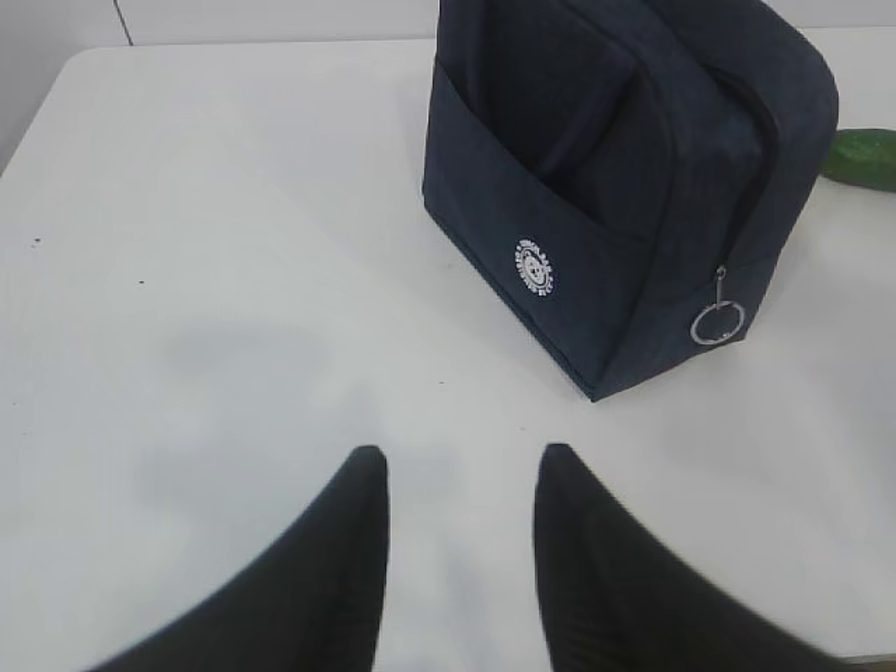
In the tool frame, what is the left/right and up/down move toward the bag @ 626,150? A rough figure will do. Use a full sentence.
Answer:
Aiming the tool tip at the bag @ 626,150 without moving forward requires 0.07 m to the right and 0.03 m up.
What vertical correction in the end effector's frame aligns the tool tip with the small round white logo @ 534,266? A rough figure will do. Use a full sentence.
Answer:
The up/down offset of the small round white logo @ 534,266 from the tool axis, in the gripper's frame, is 0.04 m down.
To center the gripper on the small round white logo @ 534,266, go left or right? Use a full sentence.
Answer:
Aligning the TCP with the small round white logo @ 534,266 requires a shift to the right.
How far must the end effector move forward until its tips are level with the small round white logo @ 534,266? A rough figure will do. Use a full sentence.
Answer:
Along where the gripper points, the separation between its tips and the small round white logo @ 534,266 is 0.27 m.
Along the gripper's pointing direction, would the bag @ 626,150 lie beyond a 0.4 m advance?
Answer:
no
